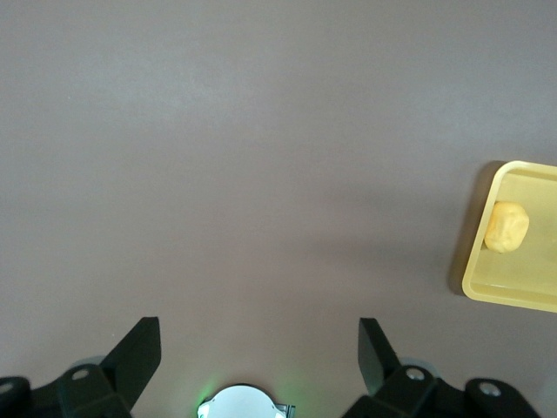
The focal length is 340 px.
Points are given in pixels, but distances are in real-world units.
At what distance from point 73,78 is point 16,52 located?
0.101 meters

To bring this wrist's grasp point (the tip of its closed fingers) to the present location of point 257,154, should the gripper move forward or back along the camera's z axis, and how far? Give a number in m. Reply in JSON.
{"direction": "forward", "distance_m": 0.434}

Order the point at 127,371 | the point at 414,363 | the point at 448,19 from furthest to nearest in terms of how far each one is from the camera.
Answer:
the point at 414,363
the point at 448,19
the point at 127,371

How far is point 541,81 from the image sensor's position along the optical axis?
0.559 meters

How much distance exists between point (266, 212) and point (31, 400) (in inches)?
20.72

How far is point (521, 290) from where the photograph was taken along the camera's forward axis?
0.642 m

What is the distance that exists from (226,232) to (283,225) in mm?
106

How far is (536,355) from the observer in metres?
0.666

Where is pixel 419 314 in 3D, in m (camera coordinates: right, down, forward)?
(0.271, 0.200, 0.656)

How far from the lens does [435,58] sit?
556 millimetres

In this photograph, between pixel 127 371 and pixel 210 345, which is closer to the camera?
pixel 127 371

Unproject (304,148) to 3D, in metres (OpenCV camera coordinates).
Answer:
(0.041, -0.113, 0.594)

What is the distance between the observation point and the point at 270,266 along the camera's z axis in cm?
64.4

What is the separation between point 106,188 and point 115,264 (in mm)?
148

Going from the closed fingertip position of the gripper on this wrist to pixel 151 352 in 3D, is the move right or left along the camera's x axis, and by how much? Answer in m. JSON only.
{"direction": "left", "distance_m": 0.045}

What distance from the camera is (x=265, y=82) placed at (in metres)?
0.572

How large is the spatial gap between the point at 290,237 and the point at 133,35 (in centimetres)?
43.9

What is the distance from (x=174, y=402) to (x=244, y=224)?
42.8 cm

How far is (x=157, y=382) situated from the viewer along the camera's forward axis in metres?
0.708

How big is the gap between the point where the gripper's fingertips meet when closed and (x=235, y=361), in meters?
0.587

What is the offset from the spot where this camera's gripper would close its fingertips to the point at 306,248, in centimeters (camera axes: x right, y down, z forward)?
(5.8, 0.5, 46.9)

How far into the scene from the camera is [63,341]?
0.694 m

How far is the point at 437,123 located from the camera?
57.9cm

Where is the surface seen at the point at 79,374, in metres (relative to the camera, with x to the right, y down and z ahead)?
(-0.062, 0.050, 0.104)

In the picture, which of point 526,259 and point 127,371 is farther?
point 526,259

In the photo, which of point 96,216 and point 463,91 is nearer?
point 463,91

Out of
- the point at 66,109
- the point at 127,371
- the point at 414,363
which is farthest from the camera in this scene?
the point at 414,363
